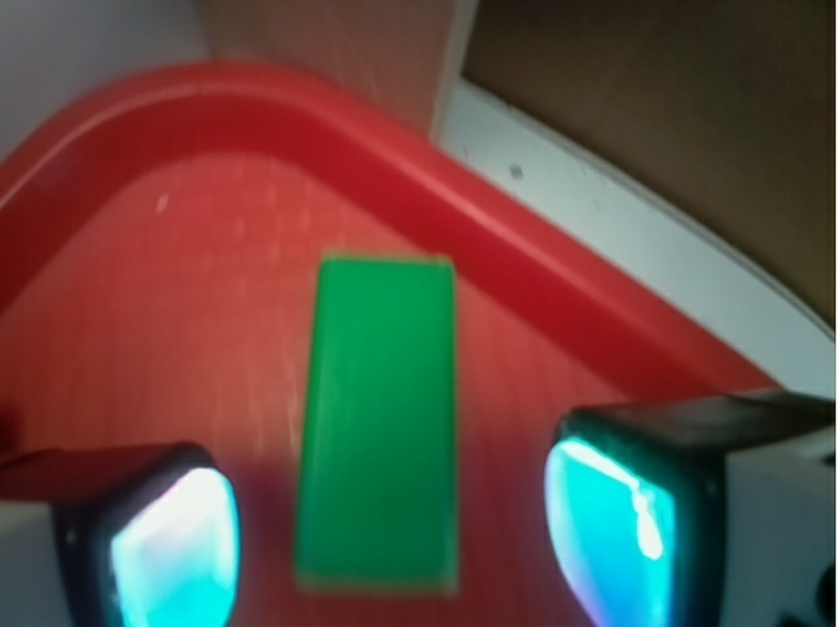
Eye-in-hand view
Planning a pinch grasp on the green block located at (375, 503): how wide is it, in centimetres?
It measures about 3.0 centimetres.
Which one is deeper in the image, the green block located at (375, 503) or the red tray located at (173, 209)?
It would be the red tray.
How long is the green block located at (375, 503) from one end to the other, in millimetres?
It measures roughly 64 millimetres.
